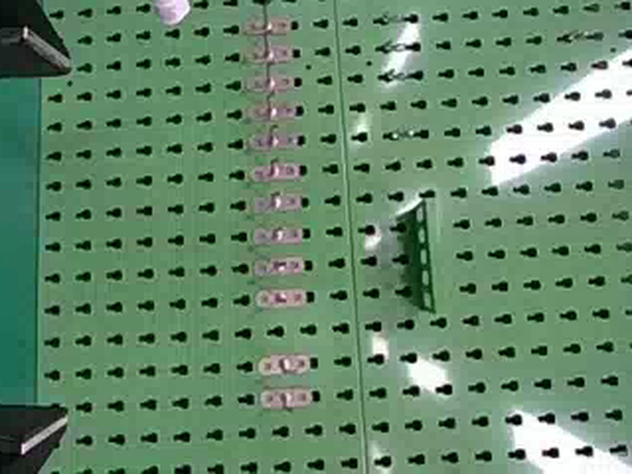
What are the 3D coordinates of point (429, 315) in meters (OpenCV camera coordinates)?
(0.172, 0.120, 0.669)

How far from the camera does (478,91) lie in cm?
71.7

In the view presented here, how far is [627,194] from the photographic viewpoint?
0.71 m

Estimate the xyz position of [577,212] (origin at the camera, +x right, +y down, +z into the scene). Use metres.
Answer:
(0.409, -0.039, 0.701)

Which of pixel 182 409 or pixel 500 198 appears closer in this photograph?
pixel 182 409

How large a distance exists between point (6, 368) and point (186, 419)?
26.6 cm

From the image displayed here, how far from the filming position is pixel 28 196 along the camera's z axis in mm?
630

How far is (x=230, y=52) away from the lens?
2.298 ft

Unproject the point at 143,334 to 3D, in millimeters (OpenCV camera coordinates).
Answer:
(-269, 152, 642)

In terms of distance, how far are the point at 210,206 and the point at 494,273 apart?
463mm

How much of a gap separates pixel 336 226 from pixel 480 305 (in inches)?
9.92

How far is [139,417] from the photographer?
0.63 m

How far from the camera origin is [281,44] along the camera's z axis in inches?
27.88

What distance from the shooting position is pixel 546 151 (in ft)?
2.33

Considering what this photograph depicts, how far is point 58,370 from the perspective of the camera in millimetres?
630

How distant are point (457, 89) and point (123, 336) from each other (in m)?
0.66

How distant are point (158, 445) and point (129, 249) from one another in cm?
30.3

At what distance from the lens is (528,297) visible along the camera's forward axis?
2.234 feet

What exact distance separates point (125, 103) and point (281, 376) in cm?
50.7

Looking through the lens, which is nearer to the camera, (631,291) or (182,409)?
(182,409)

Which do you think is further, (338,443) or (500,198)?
(500,198)
